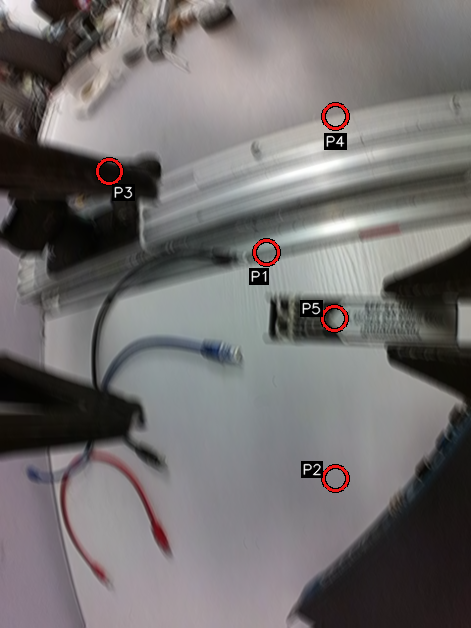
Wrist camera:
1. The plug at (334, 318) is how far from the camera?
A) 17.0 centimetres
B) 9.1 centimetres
B
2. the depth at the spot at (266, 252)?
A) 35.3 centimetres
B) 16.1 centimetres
A
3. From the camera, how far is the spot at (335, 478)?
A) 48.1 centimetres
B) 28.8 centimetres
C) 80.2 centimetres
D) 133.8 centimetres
B
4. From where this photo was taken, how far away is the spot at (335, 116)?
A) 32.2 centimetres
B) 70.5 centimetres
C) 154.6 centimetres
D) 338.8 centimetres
A
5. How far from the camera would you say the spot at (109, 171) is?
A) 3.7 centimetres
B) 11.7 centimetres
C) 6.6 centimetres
C
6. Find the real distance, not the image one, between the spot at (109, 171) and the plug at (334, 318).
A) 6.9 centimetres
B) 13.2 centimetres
A
